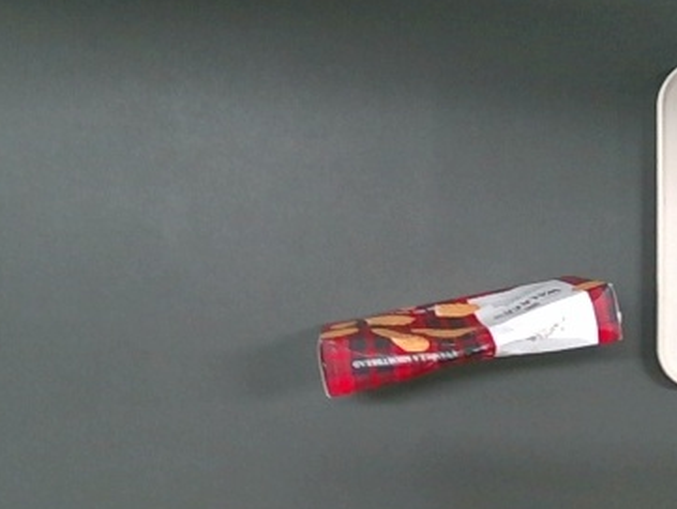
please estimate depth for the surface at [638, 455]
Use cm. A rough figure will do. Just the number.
59
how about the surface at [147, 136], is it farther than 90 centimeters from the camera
No.
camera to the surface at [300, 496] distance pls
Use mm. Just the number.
605
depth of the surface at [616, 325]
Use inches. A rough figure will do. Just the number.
20
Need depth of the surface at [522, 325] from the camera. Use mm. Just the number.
494
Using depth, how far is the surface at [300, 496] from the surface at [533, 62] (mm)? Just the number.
408
